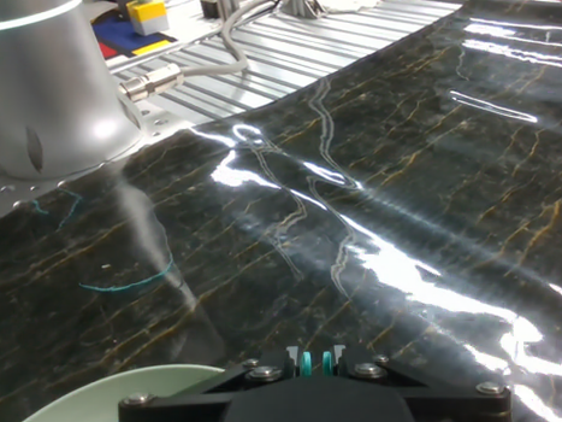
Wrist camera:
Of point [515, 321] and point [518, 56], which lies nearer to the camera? point [515, 321]
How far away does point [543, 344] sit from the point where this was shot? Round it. 33 centimetres
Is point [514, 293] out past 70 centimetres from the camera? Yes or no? no
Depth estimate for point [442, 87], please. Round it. 66 centimetres
